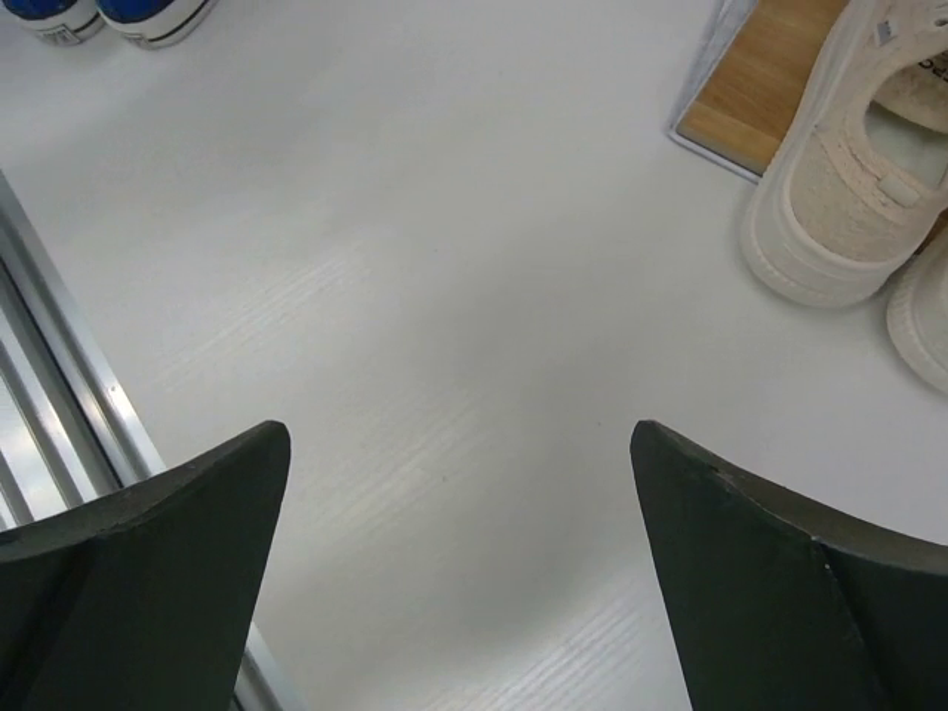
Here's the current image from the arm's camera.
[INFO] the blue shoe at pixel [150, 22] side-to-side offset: 0.22 meters left
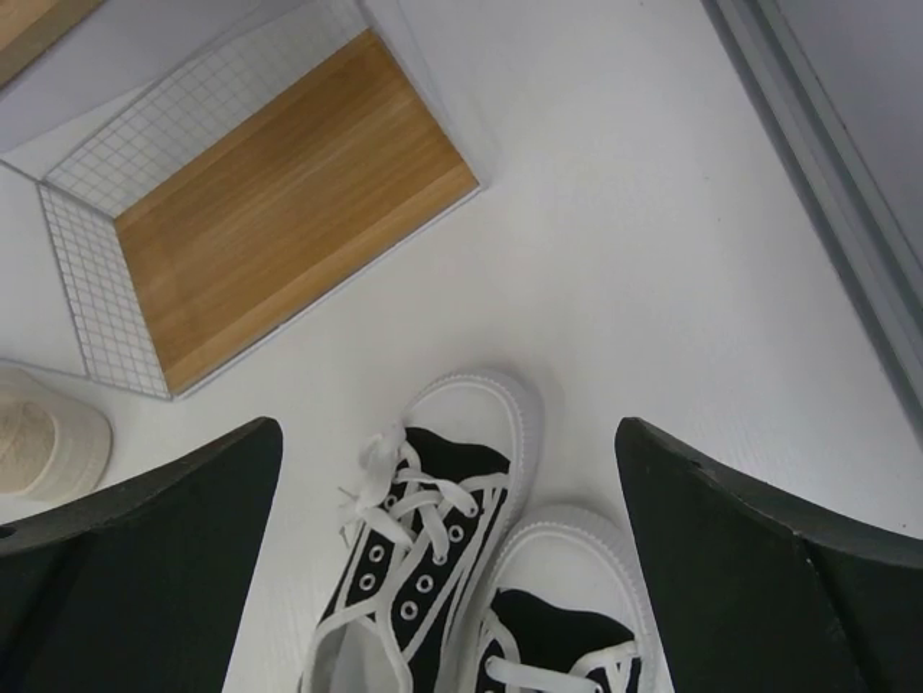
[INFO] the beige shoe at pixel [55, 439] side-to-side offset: 0.30 meters left
